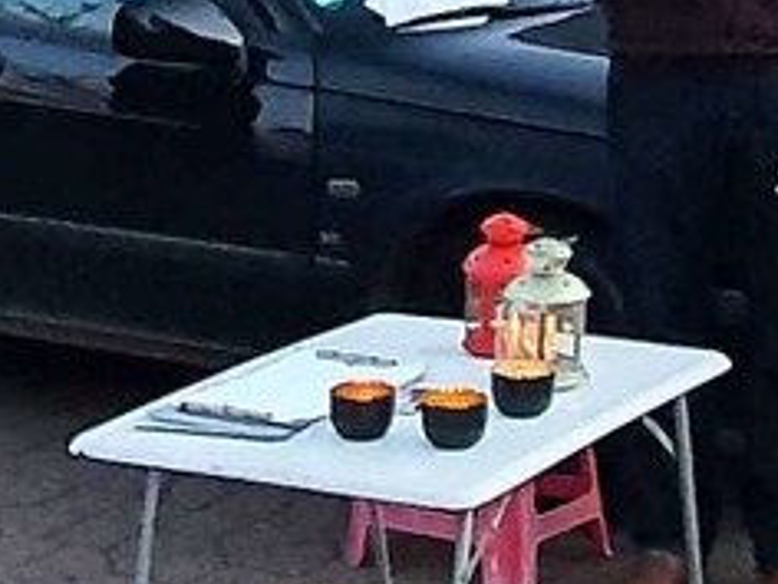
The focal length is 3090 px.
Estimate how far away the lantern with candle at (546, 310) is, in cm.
483.6
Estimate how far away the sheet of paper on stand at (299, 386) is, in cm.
468.0
